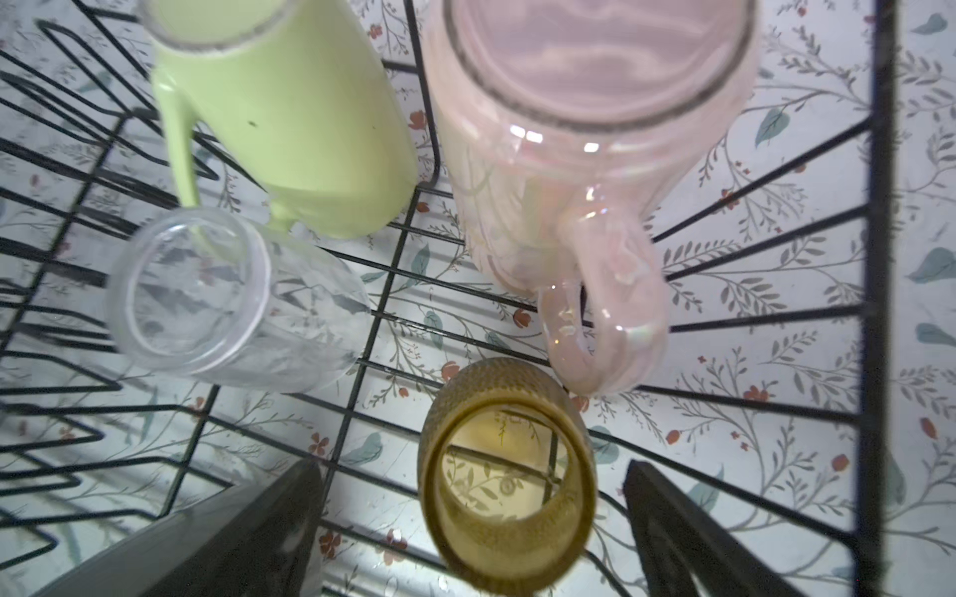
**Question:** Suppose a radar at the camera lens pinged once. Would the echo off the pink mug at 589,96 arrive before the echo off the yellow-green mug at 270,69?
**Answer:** yes

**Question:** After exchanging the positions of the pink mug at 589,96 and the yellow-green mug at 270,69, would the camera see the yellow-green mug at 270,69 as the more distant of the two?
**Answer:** no

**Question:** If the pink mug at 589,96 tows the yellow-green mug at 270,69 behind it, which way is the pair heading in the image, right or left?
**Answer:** right

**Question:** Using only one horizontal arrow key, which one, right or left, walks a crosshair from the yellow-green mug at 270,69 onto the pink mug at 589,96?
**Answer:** right

